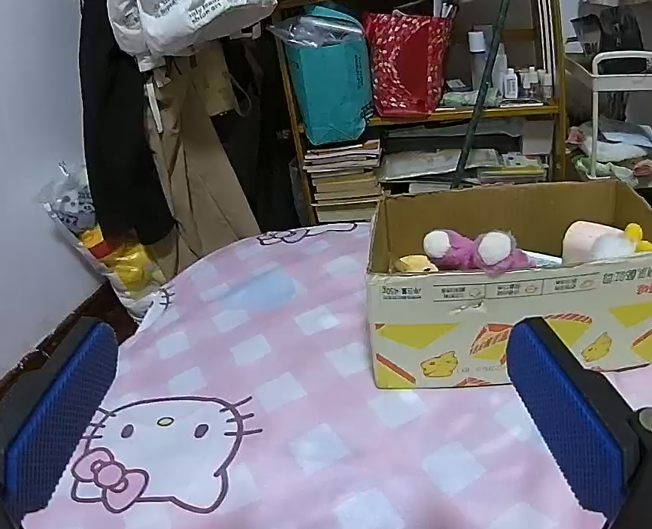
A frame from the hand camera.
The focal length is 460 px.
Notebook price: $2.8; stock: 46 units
Along the viewing direction, how far away is the open cardboard box @ <457, 312>? In cm, please. Roughly is fine. -> about 31 cm
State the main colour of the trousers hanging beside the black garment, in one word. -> Beige
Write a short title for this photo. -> Robot Gripper in a Cluttered Bedroom
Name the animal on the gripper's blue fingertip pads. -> No animal; the pads are plain textured blue.
How far away does the bed @ <319, 486> sit from the point where this was shot? In cm, please. Roughly is fine. -> about 30 cm
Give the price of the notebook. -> $2.8
